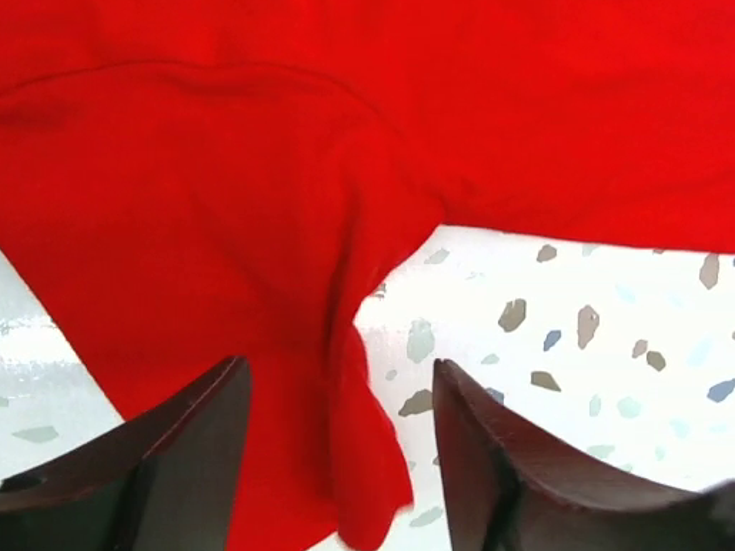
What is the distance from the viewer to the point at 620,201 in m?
0.249

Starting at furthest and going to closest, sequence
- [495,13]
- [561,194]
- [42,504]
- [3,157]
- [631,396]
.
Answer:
[631,396]
[561,194]
[495,13]
[3,157]
[42,504]

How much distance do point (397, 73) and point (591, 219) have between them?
0.355 ft

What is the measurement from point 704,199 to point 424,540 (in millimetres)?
208

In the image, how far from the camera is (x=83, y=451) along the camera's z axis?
0.086m

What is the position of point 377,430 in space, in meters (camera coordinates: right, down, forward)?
(0.004, 0.065, 0.234)

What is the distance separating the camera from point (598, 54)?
0.767ft

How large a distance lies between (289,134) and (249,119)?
0.051ft

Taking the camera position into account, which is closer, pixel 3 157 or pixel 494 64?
pixel 3 157

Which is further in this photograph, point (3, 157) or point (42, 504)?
point (3, 157)

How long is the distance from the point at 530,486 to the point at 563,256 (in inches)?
7.66

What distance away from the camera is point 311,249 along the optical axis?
22.0cm

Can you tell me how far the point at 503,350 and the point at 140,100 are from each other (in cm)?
17.8

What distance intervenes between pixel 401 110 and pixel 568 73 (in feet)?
0.247

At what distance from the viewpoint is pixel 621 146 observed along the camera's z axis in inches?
9.63

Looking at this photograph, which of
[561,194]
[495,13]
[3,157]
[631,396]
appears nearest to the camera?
[3,157]

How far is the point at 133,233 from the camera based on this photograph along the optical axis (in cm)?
20.3

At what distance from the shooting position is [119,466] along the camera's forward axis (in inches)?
3.08

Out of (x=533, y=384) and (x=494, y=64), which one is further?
(x=533, y=384)

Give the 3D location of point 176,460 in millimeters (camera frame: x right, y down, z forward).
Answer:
(-31, 30, 90)

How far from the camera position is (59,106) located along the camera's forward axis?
0.189 m

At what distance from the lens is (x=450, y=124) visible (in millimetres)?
225

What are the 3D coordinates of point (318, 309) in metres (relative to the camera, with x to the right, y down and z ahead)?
(-0.019, 0.013, 0.224)
